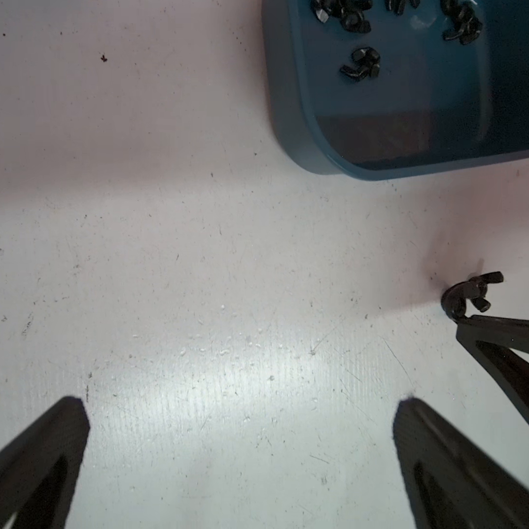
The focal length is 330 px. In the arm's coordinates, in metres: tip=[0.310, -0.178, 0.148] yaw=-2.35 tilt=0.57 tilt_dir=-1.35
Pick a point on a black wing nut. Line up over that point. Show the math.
Black wing nut: at (469, 294)
Going straight down, the gripper lands at: (174, 312)
Gap right in the image ≈ 0.266 m
Gap up in the image ≈ -0.003 m
Image right, in the arm's axes = (cos(yaw), sin(yaw)) = (cos(-2.35), sin(-2.35)) = (-0.703, -0.711)
Image up, in the arm's axes = (-sin(yaw), cos(yaw)) = (0.711, -0.703)
Move = gap right × image right + gap up × image up = 0.266 × (-0.703, -0.711) + (-0.003) × (0.711, -0.703) = (-0.189, -0.187) m
Goal = tip + move = (0.310, -0.178) + (-0.189, -0.187) = (0.121, -0.365) m
Distance to move = √((-0.189)² + (-0.187)²) = 0.266 m
Lined up already (within 0.02 m)? 0.266 ≥ 0.02, so no
